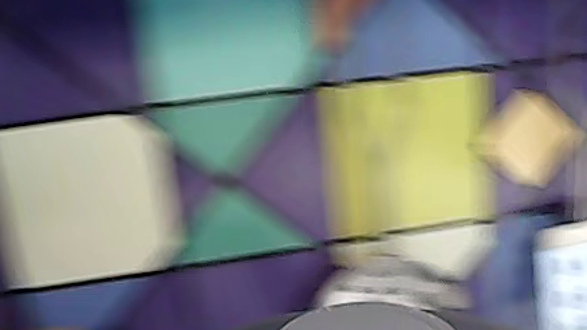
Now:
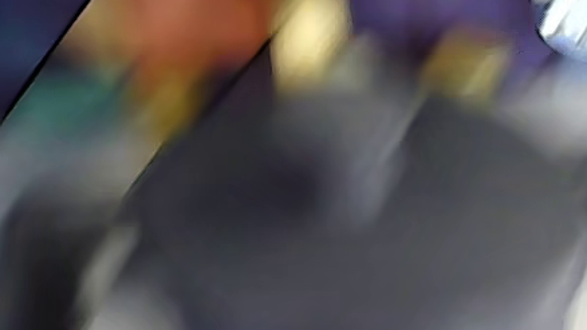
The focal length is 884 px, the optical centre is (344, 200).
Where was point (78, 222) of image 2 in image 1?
out of view
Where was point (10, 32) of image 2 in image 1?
out of view
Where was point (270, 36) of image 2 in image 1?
out of view
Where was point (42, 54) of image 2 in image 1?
out of view
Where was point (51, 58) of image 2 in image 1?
out of view
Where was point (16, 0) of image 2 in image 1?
out of view
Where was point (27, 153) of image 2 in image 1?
out of view
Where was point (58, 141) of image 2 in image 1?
out of view
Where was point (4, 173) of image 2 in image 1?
out of view
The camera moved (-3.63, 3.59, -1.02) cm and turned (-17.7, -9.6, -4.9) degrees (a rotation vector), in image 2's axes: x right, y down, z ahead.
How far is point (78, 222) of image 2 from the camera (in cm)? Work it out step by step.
Same point in image 1: out of view, so can't triangulate
Depth ≈ 30.9 cm
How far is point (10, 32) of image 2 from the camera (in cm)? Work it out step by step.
Same point in image 1: out of view, so can't triangulate
Depth ≈ 33.2 cm
